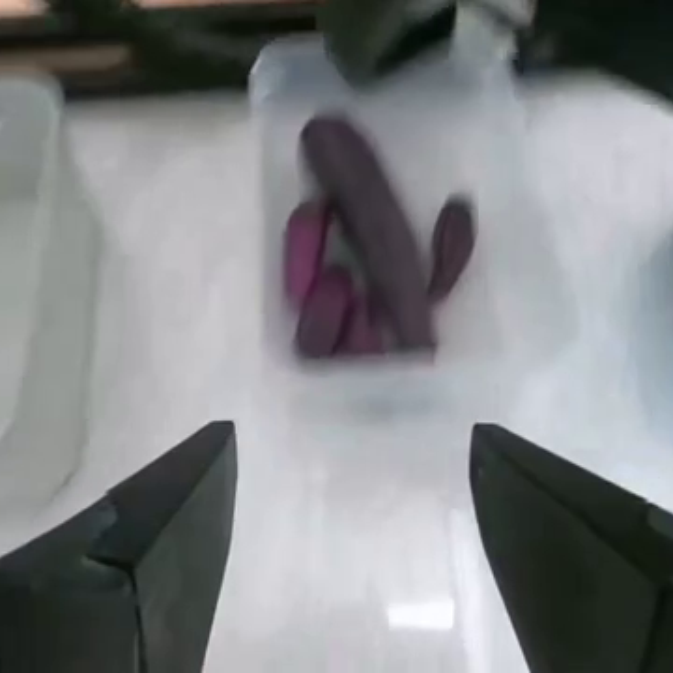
**When the small purple eggplant at (455, 234) is dragged toward the photo's centre, which side of it leads, right or left?**
left

**If you edit the photo so the slim dark purple toy eggplant at (343, 161) and the small purple eggplant at (455, 234) trade places, would the slim dark purple toy eggplant at (343, 161) then be on the right or left of the small purple eggplant at (455, 234)?**
right

**Which way should the gripper drift, right or left, to bump into the small translucent bin at (438, 114)?**
right

